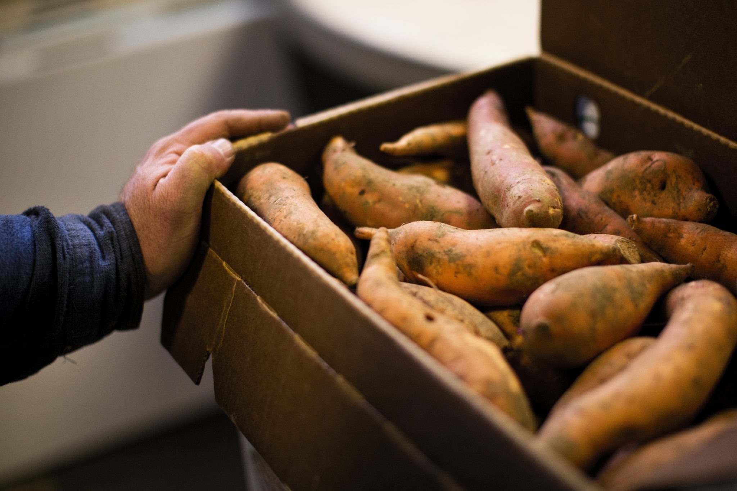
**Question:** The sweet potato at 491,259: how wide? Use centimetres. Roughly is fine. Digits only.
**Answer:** 5

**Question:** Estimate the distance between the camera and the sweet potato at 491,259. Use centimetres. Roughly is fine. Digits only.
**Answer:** 59

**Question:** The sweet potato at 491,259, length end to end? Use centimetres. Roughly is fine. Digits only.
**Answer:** 18

